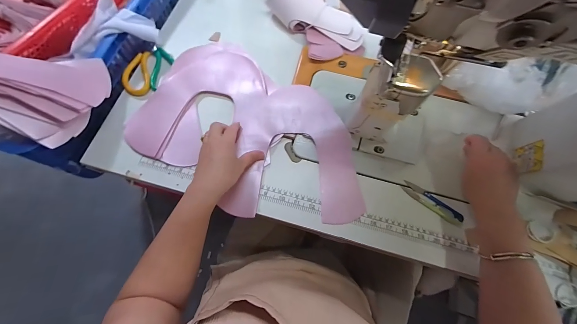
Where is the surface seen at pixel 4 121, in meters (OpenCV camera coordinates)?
(-0.408, -0.058, 0.383)

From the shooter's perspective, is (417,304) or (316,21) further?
(417,304)

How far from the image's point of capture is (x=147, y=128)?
472 mm

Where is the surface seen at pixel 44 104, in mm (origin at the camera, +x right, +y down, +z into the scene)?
(-366, -86, 400)

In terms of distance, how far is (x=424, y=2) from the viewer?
177 millimetres

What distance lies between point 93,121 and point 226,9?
36.0cm

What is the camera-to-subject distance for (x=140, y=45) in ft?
1.88

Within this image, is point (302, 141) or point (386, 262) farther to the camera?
point (386, 262)

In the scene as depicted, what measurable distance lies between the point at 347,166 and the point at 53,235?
4.388 ft

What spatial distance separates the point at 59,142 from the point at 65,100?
69 mm

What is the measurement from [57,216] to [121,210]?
0.846ft

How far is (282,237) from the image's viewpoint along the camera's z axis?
578mm

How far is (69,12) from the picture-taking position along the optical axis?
1.572 ft

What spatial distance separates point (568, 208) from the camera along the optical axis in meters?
0.42

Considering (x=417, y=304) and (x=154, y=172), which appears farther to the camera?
(x=417, y=304)

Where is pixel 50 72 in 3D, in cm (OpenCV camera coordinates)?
(-37.3, -14.0, 41.7)

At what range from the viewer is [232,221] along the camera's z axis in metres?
0.63

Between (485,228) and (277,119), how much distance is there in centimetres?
36.2

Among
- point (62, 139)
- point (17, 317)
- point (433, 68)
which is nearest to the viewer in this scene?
point (433, 68)

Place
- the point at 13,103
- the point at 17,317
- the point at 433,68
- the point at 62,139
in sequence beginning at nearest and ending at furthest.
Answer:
the point at 433,68 → the point at 13,103 → the point at 62,139 → the point at 17,317

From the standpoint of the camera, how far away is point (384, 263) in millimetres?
548

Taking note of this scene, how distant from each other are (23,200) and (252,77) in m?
1.32

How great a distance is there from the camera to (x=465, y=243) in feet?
1.37
